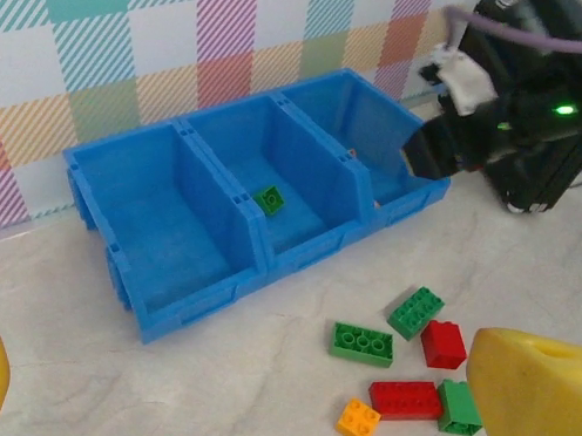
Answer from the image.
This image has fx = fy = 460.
Imagine arms parked at each side of the frame. Which arm, left or right, would need to stretch more to reach the blue plastic three-part bin at (164, 189)?
right
Is the arm less likely to bump nearby things while moving the green brick at (352, 343) than while moving the blue plastic three-part bin at (164, 189)?
yes
Does the part of the blue plastic three-part bin at (164, 189) lie within pixel columns width / 2 to width?
no
